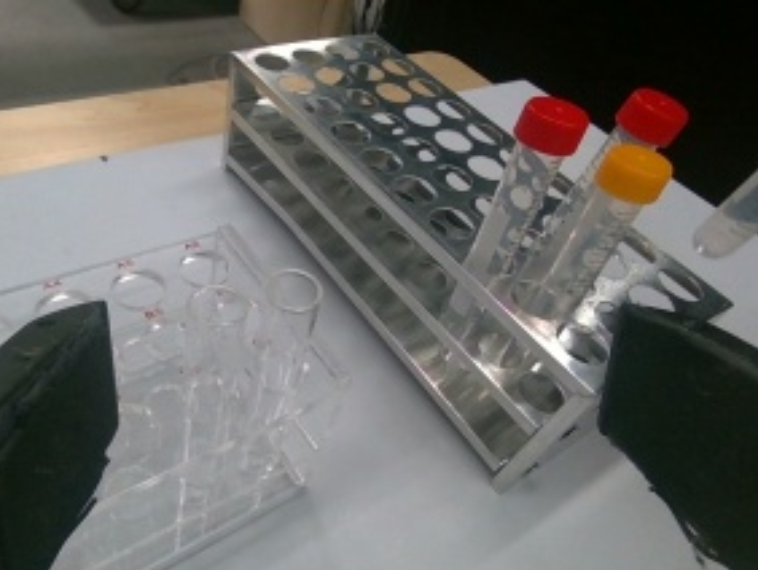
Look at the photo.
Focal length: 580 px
Question: How wide do my fingers need to spread to hold the orange cap at (633, 176) in inches?
Answer: About 0.8 inches.

Question: How far does the orange cap at (633, 176) sit from the metal perforated rack at (366, 154) in inches?
Answer: About 4.5 inches.

Question: Range to the orange cap at (633, 176) in inches?
Answer: About 7.2 inches.

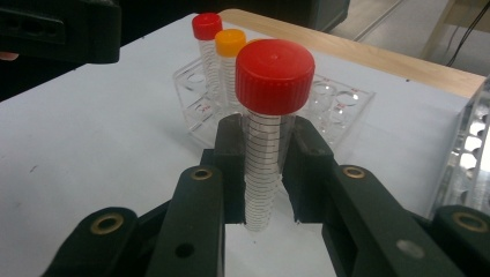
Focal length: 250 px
Question: How wide do my fingers need to spread to hold the red cap at (274, 61) in inches?
Answer: About 0.7 inches.

Question: Range to the red cap at (274, 61) in inches?
Answer: About 2.4 inches.

